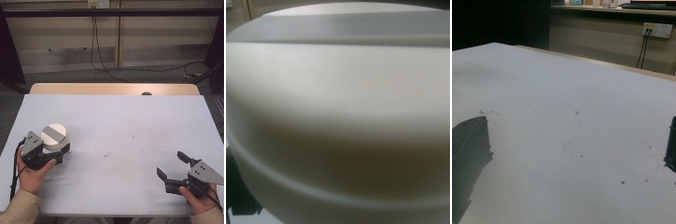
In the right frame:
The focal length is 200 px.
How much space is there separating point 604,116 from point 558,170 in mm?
116

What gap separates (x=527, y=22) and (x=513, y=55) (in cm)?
78.1

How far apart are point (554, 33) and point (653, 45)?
2.616 feet

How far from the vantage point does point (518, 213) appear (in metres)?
0.151

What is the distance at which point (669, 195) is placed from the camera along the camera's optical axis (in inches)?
6.66

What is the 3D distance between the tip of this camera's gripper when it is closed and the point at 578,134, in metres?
0.129

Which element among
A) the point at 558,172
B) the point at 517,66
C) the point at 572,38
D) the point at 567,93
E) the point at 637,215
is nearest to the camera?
the point at 637,215

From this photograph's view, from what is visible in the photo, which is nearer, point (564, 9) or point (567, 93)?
point (567, 93)

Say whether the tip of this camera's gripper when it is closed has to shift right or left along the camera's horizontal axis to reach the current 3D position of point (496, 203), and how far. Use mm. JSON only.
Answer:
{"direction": "left", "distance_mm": 59}

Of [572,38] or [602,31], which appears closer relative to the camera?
[602,31]

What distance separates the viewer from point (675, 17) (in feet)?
4.055

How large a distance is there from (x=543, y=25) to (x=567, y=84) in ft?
3.709

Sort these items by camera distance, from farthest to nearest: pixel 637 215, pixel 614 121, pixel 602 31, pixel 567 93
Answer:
pixel 602 31, pixel 567 93, pixel 614 121, pixel 637 215

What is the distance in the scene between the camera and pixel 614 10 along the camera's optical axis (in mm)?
1369

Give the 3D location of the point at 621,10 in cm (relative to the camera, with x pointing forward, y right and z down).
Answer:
(134.8, 38.0, -67.2)

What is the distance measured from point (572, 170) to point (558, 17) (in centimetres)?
165.4

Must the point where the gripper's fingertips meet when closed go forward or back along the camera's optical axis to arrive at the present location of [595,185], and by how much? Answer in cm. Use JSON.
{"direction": "forward", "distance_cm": 6.4}

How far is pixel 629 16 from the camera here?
1.370 metres

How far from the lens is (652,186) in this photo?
6.96 inches

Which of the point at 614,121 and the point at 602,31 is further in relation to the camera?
the point at 602,31

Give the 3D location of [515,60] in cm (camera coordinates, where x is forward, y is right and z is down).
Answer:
(49.4, -12.0, -12.7)

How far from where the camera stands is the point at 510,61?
19.02 inches

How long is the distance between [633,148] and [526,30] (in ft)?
3.836

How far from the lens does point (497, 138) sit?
229 millimetres

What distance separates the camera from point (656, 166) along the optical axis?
197 millimetres

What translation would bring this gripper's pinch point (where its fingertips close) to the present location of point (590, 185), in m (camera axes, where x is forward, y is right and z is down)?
(0.064, 0.017, 0.057)

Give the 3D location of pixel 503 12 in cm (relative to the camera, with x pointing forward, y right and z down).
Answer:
(102.7, -30.9, -51.0)
